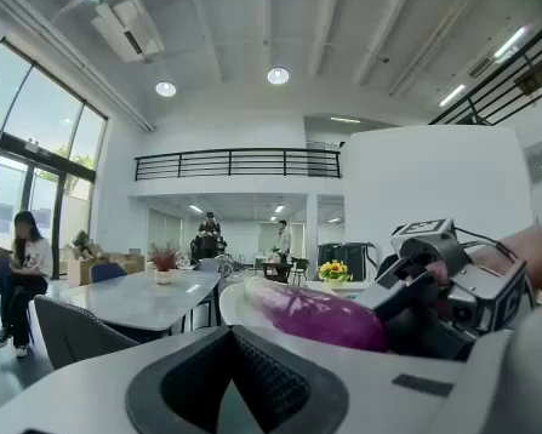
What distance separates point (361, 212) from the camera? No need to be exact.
4.2 m
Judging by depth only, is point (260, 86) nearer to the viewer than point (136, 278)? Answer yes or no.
no
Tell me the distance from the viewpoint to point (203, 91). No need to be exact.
5.2 m
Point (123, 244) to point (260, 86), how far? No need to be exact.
6.4 m
